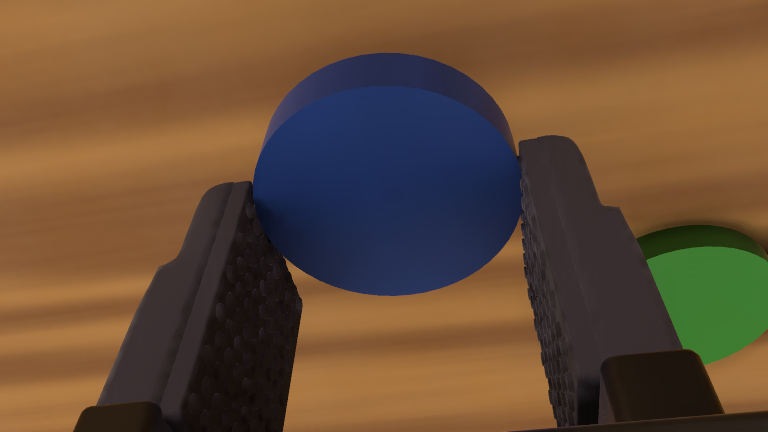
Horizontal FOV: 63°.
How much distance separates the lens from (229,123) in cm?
21.1

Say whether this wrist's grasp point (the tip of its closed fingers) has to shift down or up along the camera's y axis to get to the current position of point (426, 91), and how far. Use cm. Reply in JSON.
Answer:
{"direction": "up", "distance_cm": 2.4}

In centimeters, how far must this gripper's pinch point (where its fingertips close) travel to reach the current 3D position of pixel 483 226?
1.8

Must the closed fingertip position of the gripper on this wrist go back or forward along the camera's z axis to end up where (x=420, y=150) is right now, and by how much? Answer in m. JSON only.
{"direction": "back", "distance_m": 0.019}

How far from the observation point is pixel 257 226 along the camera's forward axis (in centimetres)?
12.1

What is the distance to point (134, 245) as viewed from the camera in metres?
0.249

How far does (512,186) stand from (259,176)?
1.87 inches

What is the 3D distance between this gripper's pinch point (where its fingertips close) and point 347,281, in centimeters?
1.6

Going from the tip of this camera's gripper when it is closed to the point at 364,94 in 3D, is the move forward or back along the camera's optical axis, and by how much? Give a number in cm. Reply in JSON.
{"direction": "back", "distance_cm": 2.6}

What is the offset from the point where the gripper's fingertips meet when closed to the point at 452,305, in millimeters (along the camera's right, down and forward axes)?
(27, 35, 137)

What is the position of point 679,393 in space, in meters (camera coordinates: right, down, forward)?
(0.033, 0.020, 0.070)

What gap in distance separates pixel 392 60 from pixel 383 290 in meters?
0.051

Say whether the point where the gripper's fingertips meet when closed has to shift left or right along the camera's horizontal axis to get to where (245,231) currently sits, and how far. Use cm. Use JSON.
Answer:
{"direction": "left", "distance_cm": 2.9}

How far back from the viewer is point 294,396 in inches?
12.41

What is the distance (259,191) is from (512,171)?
48mm

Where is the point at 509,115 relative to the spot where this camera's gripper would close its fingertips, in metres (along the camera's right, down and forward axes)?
(0.039, -0.037, 0.076)

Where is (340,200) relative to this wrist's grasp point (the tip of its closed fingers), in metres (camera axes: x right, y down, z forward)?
(-0.011, -0.006, -0.011)

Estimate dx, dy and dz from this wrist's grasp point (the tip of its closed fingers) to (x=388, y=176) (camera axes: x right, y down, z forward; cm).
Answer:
(-0.2, -1.1, -1.5)

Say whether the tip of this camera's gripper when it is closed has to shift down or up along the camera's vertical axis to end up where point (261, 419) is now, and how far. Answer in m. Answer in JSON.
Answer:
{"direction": "down", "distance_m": 0.033}

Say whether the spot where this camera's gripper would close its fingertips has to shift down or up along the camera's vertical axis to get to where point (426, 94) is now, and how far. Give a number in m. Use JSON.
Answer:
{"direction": "up", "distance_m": 0.024}
